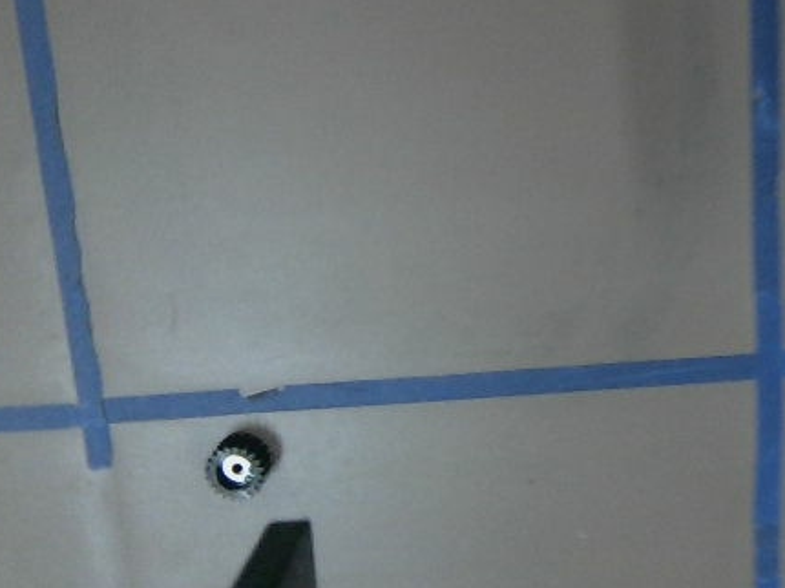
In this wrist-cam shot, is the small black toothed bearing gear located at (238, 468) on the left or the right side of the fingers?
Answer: left
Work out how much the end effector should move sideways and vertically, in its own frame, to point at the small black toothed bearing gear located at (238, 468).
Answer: left 4.3 inches / down 1.9 inches
